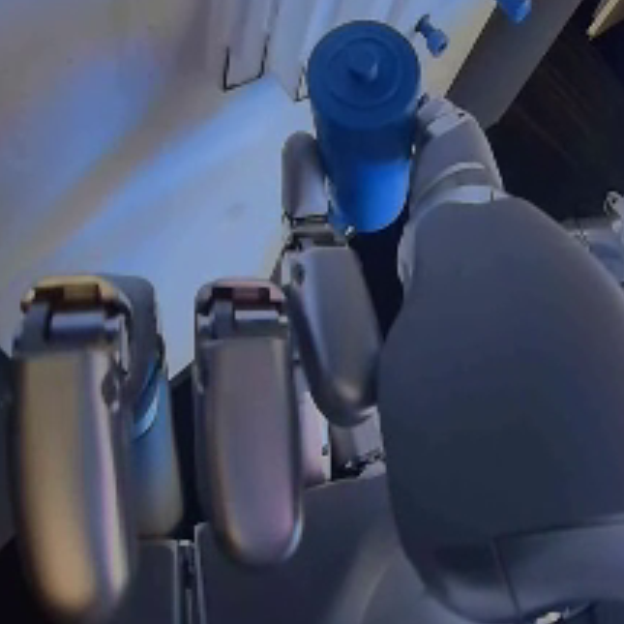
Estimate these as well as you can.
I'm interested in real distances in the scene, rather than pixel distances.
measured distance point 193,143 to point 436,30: 0.150 meters.
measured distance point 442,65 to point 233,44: 0.230 meters.
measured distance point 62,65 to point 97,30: 0.014 meters.
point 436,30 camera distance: 0.198 meters.
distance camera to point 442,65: 0.287 meters.
